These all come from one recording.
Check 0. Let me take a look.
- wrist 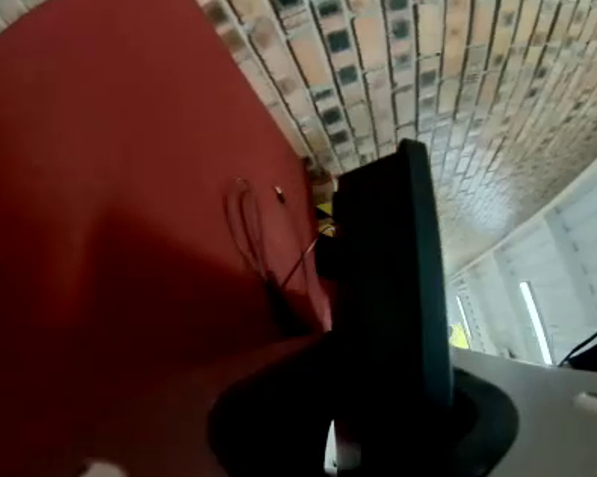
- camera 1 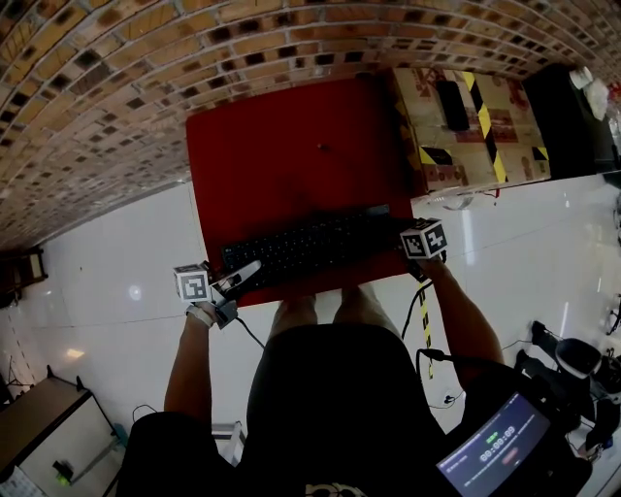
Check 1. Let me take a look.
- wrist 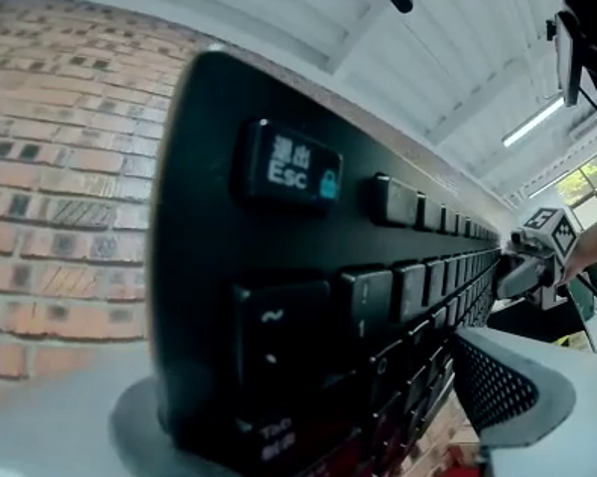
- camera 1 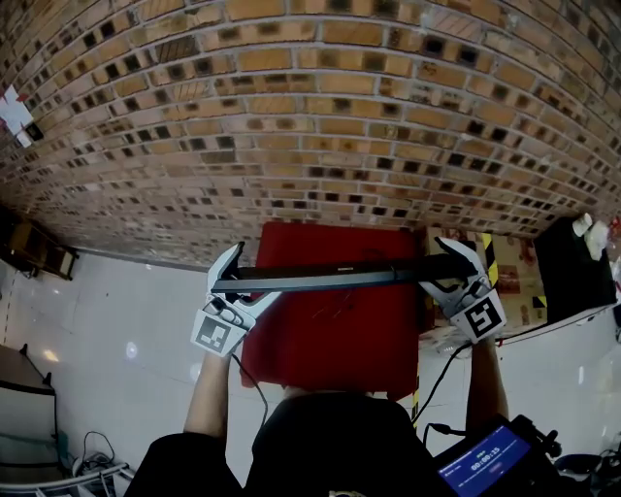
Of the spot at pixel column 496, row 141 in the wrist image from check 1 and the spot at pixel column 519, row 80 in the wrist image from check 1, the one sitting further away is the spot at pixel column 496, row 141 in the wrist image from check 1.
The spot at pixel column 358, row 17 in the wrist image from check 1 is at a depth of one hundred thirteen centimetres.
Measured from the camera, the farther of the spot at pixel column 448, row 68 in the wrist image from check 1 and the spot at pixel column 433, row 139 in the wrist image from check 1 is the spot at pixel column 433, row 139 in the wrist image from check 1.
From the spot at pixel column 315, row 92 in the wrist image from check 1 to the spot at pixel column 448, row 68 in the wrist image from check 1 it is one hundred fifty-three centimetres.
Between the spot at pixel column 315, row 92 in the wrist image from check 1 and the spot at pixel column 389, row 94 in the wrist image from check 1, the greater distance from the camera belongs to the spot at pixel column 389, row 94 in the wrist image from check 1.
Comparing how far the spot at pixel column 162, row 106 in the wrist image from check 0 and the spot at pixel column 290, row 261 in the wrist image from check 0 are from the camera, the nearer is the spot at pixel column 162, row 106 in the wrist image from check 0.
